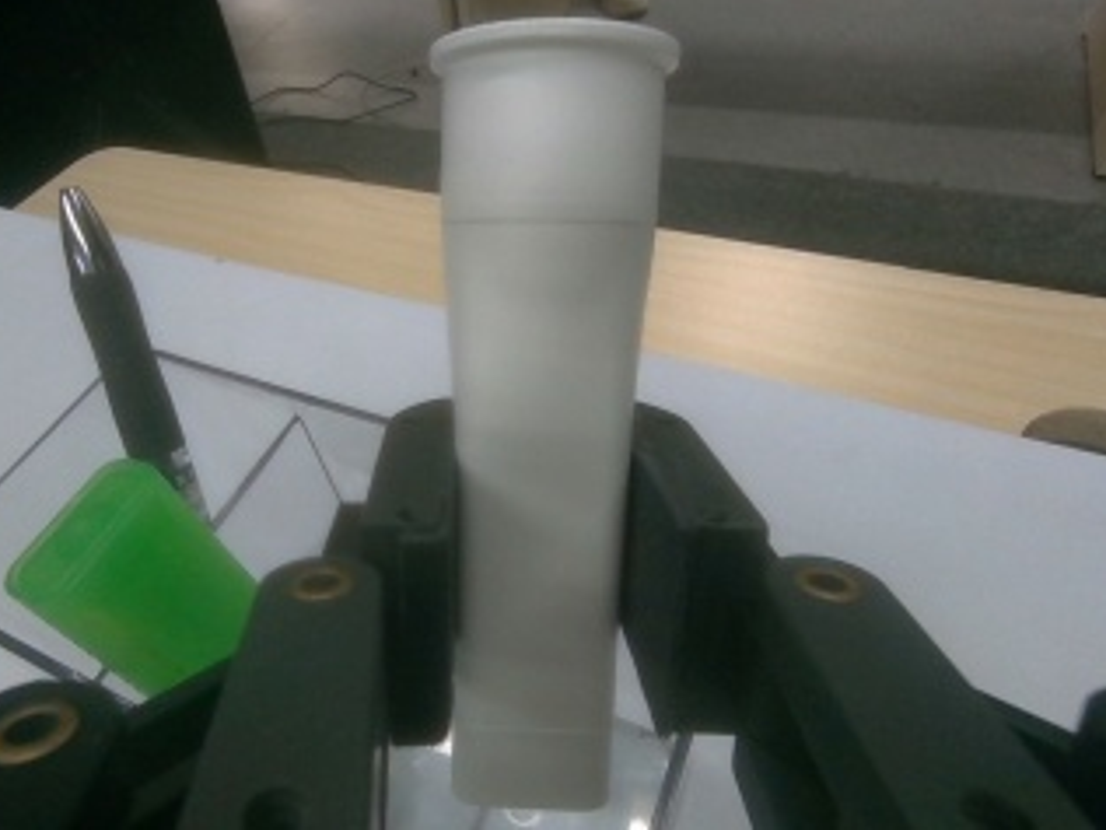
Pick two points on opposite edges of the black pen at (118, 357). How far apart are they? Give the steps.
Physical size ≈ 1.0 cm
Opposite edges: (99, 364), (152, 347)
Size in the image = √((152 − 99)² + (364 − 347)²) = 56 px
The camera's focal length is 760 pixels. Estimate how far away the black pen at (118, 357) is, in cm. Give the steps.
Depth = focal length × physical size ÷ size in the image = 760 × 1.0 ÷ 56 = 13.6 cm
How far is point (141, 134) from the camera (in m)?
1.139
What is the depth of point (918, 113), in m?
1.546
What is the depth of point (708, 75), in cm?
176.7
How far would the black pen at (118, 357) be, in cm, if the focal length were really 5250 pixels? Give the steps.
Depth = focal length × physical size ÷ size in the image = 5250 × 1.0 ÷ 56 = 93.8 cm
